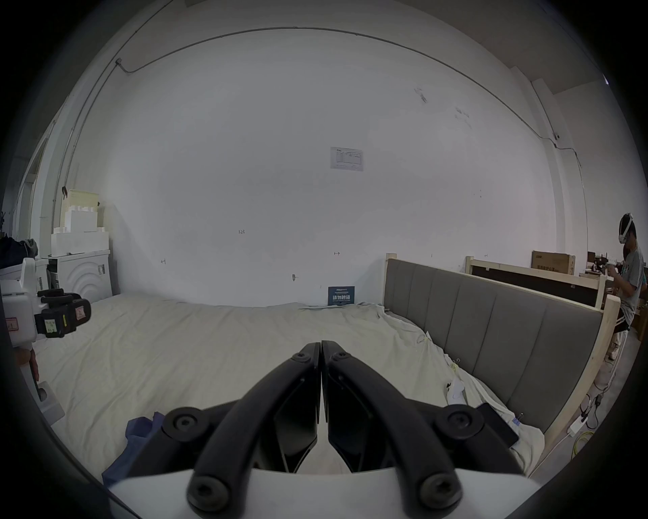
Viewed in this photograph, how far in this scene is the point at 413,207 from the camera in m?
1.26

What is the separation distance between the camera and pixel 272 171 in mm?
1124

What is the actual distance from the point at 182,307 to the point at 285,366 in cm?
124.0

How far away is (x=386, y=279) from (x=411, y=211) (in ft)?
1.78

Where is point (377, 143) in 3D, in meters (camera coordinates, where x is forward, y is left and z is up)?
(1.186, -0.382, 0.835)

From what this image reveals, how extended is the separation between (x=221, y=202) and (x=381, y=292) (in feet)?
4.08

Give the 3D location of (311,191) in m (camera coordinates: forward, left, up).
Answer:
(1.169, 0.085, 0.438)

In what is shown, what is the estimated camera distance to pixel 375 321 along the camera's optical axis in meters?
0.89

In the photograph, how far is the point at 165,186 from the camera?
102.3 cm

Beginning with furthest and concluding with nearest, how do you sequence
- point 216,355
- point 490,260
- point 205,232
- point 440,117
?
point 490,260, point 440,117, point 205,232, point 216,355

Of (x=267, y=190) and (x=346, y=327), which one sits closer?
(x=346, y=327)

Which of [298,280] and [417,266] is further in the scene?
[298,280]

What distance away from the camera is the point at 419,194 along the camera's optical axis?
126.1 centimetres

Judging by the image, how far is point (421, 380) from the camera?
446 mm

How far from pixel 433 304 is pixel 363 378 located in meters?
0.74

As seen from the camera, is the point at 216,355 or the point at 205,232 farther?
the point at 205,232

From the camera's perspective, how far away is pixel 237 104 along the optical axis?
102.2 cm

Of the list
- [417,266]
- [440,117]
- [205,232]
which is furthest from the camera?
[440,117]

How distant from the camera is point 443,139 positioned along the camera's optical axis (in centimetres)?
123.9

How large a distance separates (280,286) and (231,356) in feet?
2.15

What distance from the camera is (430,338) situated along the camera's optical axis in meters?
0.65

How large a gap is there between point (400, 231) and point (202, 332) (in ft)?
4.34

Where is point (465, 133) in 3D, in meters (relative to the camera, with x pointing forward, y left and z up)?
(1.258, -1.374, 1.233)
